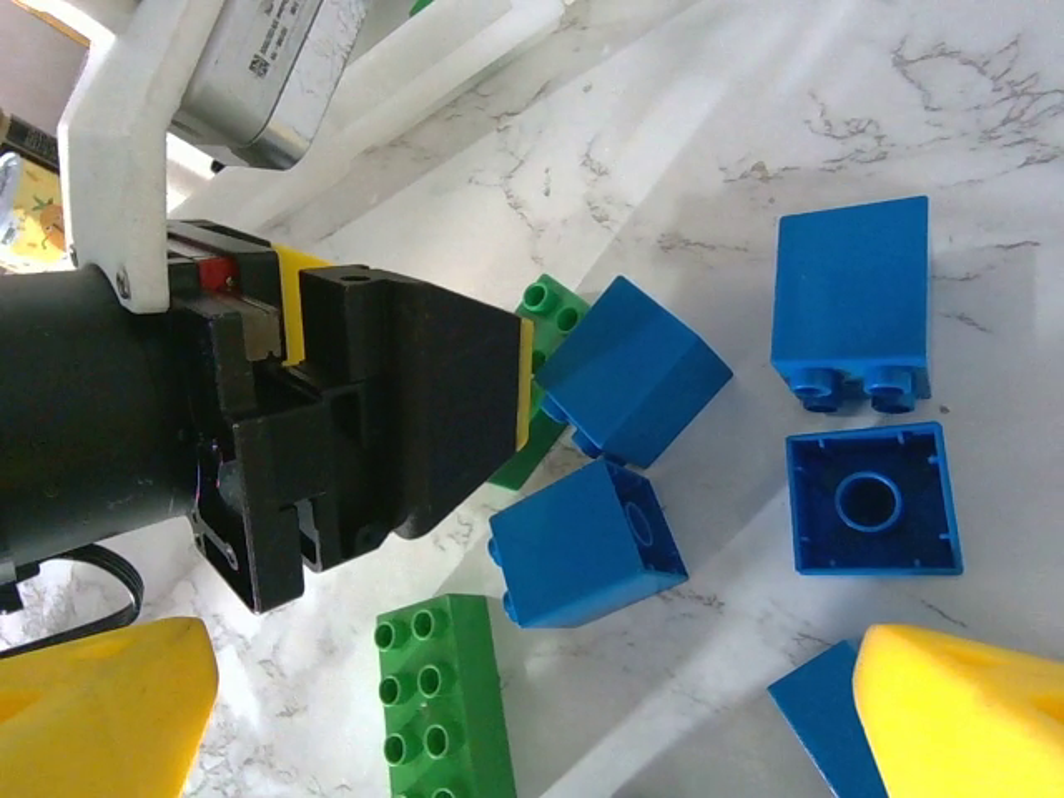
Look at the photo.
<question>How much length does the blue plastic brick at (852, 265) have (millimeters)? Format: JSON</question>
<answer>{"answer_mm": 46}</answer>
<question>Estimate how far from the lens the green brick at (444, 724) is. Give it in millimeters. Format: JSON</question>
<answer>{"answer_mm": 184}</answer>
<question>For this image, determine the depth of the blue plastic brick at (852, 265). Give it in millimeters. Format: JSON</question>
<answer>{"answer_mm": 147}</answer>
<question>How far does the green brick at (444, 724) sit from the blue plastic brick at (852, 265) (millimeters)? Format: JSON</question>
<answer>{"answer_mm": 160}</answer>
